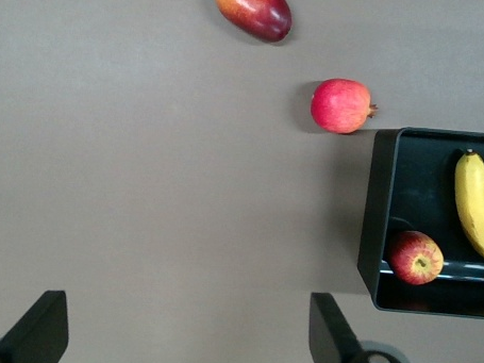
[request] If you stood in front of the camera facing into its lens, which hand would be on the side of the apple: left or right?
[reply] left
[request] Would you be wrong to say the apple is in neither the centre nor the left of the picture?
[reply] no
